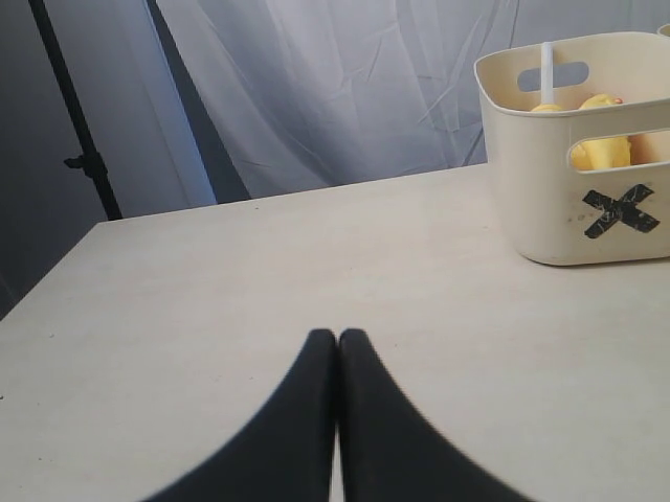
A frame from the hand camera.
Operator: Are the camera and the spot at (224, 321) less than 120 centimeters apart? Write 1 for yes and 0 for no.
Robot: 1
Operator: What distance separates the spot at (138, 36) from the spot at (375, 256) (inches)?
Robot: 26.9
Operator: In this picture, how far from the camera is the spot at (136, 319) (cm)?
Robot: 51.2
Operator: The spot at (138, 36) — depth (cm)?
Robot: 94.0
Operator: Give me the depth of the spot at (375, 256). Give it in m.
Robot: 0.529
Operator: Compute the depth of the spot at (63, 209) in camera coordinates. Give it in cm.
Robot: 118.3
